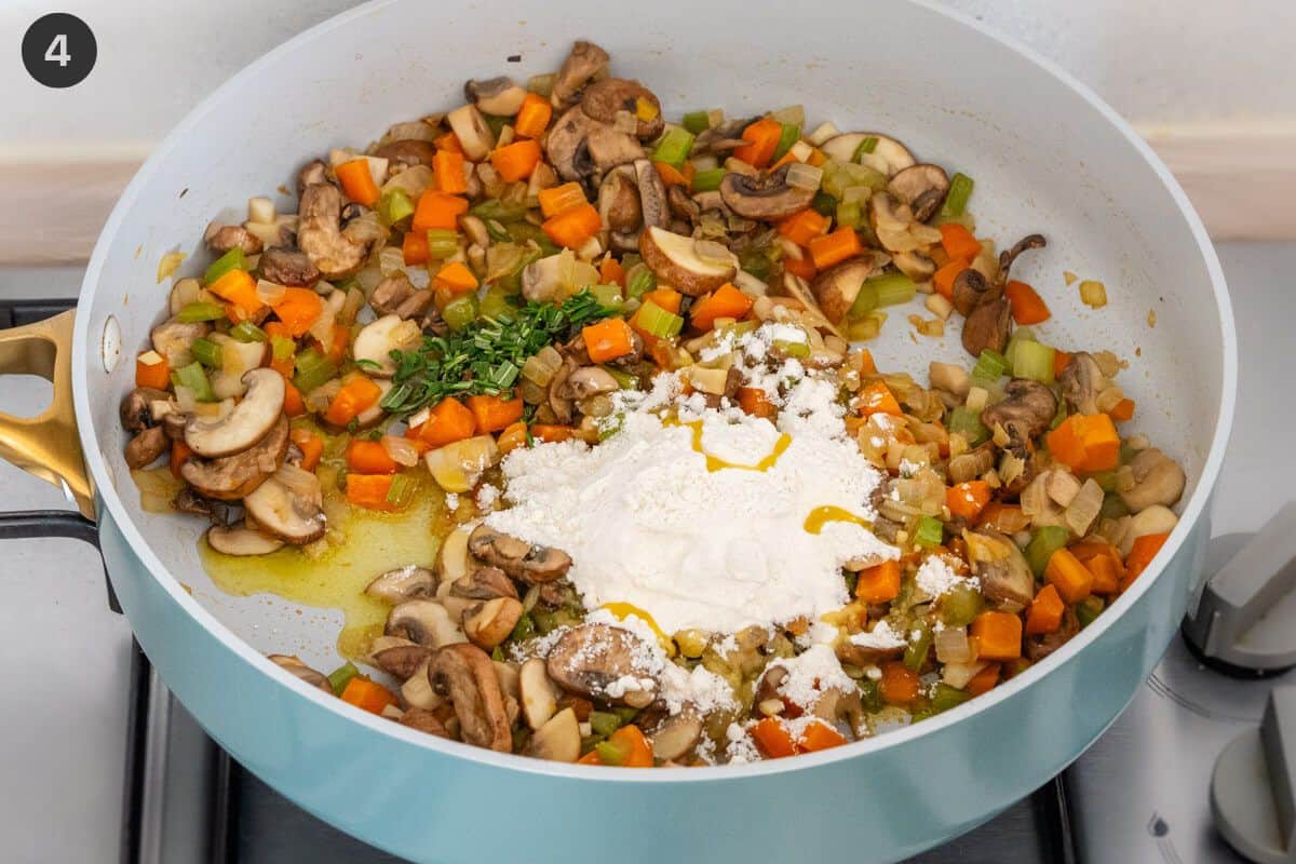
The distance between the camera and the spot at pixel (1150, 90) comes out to 70.4 cm.
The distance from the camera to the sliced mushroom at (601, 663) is 57.2 cm.
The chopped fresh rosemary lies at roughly 64.0 cm from the camera.
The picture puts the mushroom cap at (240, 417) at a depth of 61.9 cm.
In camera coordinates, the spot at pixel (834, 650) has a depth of 58.6 cm.
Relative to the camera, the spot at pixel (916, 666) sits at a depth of 59.1 cm.
